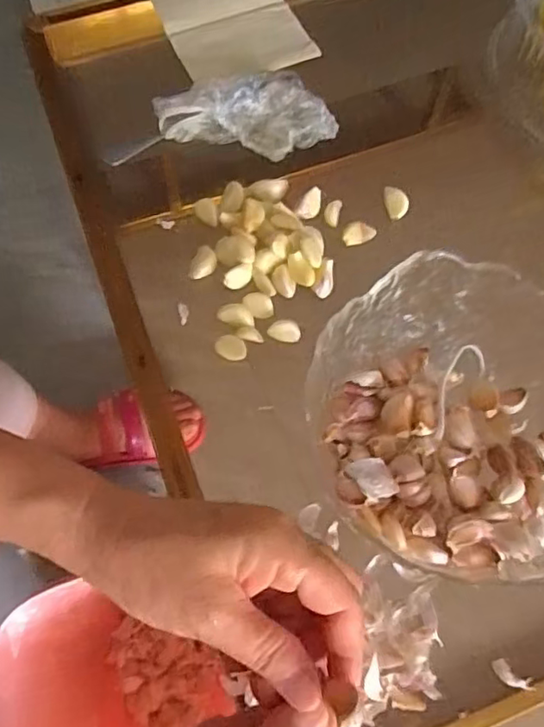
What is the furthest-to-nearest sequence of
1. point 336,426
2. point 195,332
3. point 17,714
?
point 195,332 > point 17,714 > point 336,426

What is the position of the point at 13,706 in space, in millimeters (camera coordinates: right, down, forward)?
(-206, 273, 450)

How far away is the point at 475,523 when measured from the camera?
13.35 inches

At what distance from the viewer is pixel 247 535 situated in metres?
0.240

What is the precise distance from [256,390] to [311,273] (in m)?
0.438

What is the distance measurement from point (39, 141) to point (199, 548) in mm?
968

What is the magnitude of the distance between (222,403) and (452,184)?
0.543 m

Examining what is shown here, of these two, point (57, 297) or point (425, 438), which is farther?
point (57, 297)

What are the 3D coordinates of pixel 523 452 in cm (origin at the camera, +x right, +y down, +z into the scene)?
(16.0, 5.7, 38.1)

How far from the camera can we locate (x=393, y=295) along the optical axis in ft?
1.253

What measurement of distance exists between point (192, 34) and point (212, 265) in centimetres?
26.9

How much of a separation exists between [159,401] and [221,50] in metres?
0.346

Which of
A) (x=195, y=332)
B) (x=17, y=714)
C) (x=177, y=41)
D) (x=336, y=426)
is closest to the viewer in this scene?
(x=336, y=426)

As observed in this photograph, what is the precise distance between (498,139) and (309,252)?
0.649 metres

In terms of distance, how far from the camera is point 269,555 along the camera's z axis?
23.9 cm

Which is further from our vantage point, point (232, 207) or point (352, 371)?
point (232, 207)

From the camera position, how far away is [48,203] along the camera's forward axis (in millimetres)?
965

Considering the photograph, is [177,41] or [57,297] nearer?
[177,41]

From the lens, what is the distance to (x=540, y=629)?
0.727 m

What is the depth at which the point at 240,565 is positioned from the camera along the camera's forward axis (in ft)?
0.782

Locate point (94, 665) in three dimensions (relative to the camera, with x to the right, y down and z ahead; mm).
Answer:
(-172, 291, 550)

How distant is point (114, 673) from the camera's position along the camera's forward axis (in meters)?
0.598

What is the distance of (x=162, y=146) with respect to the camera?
50.1 cm
